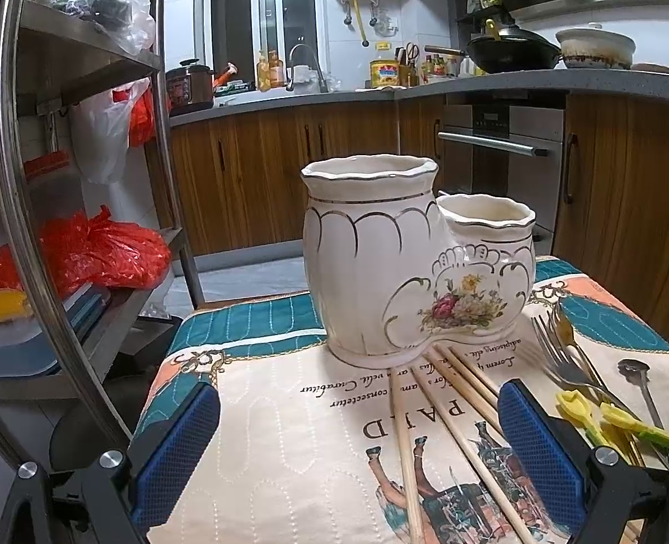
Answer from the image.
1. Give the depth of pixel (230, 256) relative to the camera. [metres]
1.662
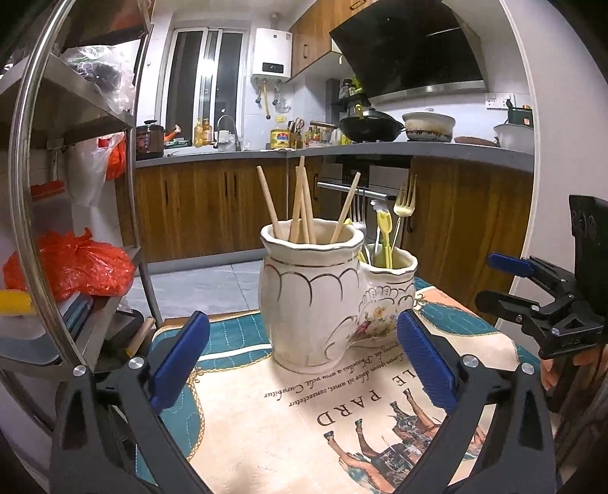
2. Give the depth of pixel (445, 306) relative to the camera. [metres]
0.304
